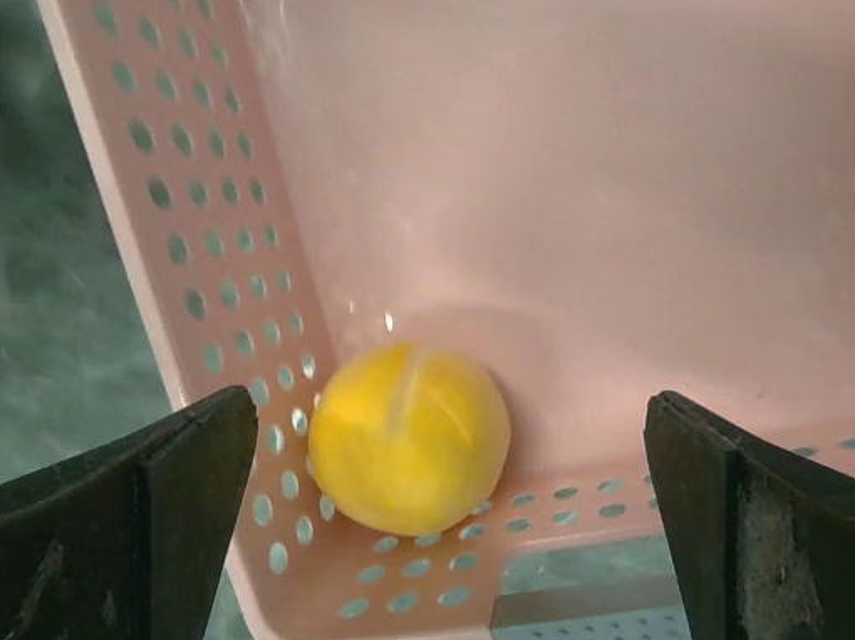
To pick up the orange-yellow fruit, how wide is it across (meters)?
Around 0.060 metres.
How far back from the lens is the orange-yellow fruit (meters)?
Around 0.183 metres.
